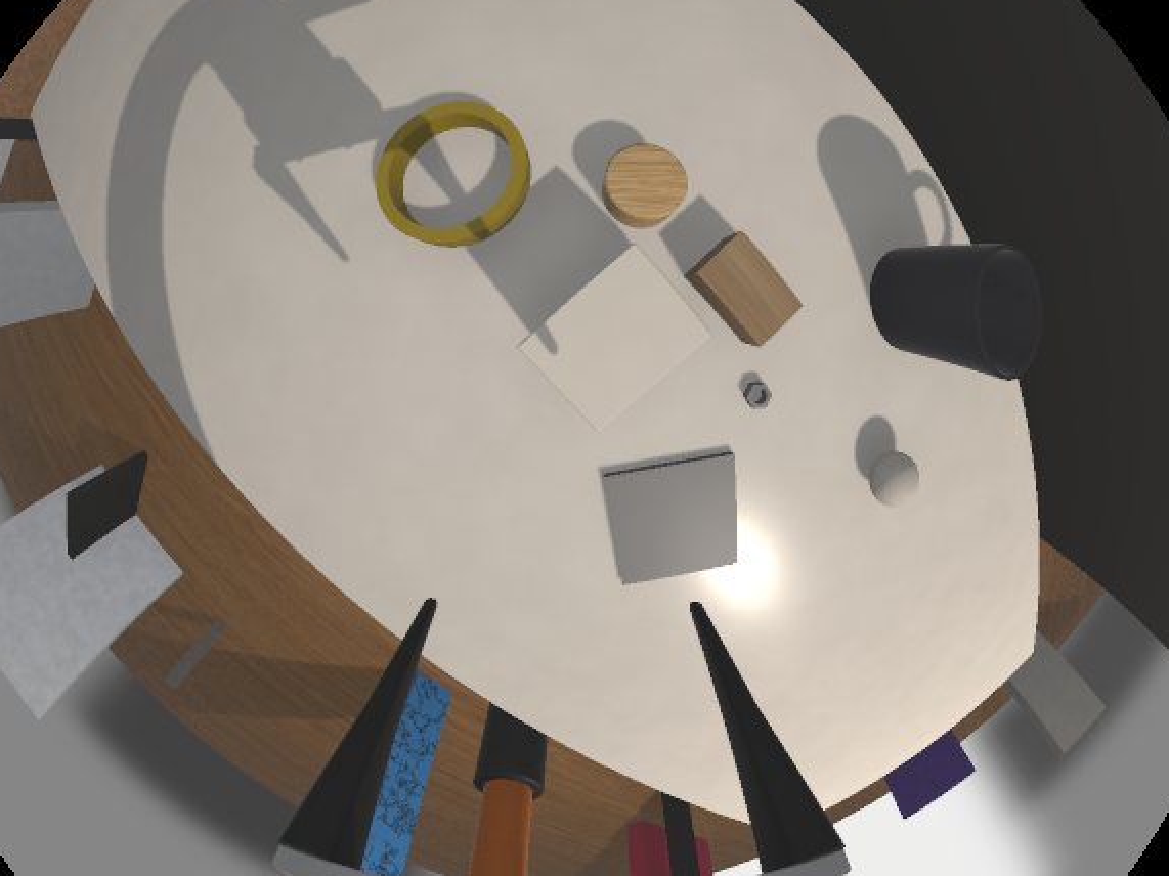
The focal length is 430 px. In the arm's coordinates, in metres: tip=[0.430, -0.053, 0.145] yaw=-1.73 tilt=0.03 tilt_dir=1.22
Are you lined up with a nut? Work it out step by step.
Nut: at (762, 400)
Spot straight below the gripper: (572, 450)
Gap right in the image ≈ 0.126 m
Gap up in the image ≈ 0.041 m
Image right, in the arm's axes = (cos(yaw), sin(yaw)) = (cos(-1.73), sin(-1.73)) = (-0.159, -0.987)
Image up, in the arm's axes = (-sin(yaw), cos(yaw)) = (0.987, -0.159)
Move = gap right × image right + gap up × image up = 0.126 × (-0.159, -0.987) + 0.041 × (0.987, -0.159) = (0.020, -0.131) m
Target = tip + move = (0.430, -0.053) + (0.020, -0.131) = (0.450, -0.184) m
Length of the move = √(0.020² + (-0.131)²) = 0.133 m
Lined up (within 0.02 m)? 0.133 ≥ 0.02, so no
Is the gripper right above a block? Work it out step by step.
Block: at (744, 289)
Spot straight below the gripper: (572, 450)
Gap right in the image ≈ 0.095 m
Gap up in the image ≈ 0.110 m
Image right, in the arm's axes = (cos(yaw), sin(yaw)) = (cos(-1.73), sin(-1.73)) = (-0.159, -0.987)
Image up, in the arm's axes = (-sin(yaw), cos(yaw)) = (0.987, -0.159)
Move = gap right × image right + gap up × image up = 0.095 × (-0.159, -0.987) + 0.110 × (0.987, -0.159) = (0.093, -0.111) m
Target = tip + move = (0.430, -0.053) + (0.093, -0.111) = (0.523, -0.164) m
Length of the move = √(0.093² + (-0.111)²) = 0.145 m
Lined up (within 0.02 m)? 0.145 ≥ 0.02, so no
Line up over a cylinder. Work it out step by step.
Cylinder: at (643, 185)
Spot straight below the gripper: (572, 450)
Gap right in the image ≈ 0.035 m
Gap up in the image ≈ 0.165 m
Image right, in the arm's axes = (cos(yaw), sin(yaw)) = (cos(-1.73), sin(-1.73)) = (-0.159, -0.987)
Image up, in the arm's axes = (-sin(yaw), cos(yaw)) = (0.987, -0.159)
Move = gap right × image right + gap up × image up = 0.035 × (-0.159, -0.987) + 0.165 × (0.987, -0.159) = (0.157, -0.061) m
Target = tip + move = (0.430, -0.053) + (0.157, -0.061) = (0.587, -0.114) m
Length of the move = √(0.157² + (-0.061)²) = 0.168 m
Lined up already (within 0.02 m)? 0.168 ≥ 0.02, so no
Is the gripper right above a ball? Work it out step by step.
Ball: at (893, 479)
Spot straight below the gripper: (572, 450)
Gap right in the image ≈ 0.232 m
Gap up in the image ≈ -0.002 m
Image right, in the arm's axes = (cos(yaw), sin(yaw)) = (cos(-1.73), sin(-1.73)) = (-0.159, -0.987)
Image up, in the arm's axes = (-sin(yaw), cos(yaw)) = (0.987, -0.159)
Move = gap right × image right + gap up × image up = 0.232 × (-0.159, -0.987) + (-0.002) × (0.987, -0.159) = (-0.039, -0.229) m
Target = tip + move = (0.430, -0.053) + (-0.039, -0.229) = (0.391, -0.282) m
Length of the move = √((-0.039)² + (-0.229)²) = 0.232 m
Lined up (within 0.02 m)? 0.232 ≥ 0.02, so no
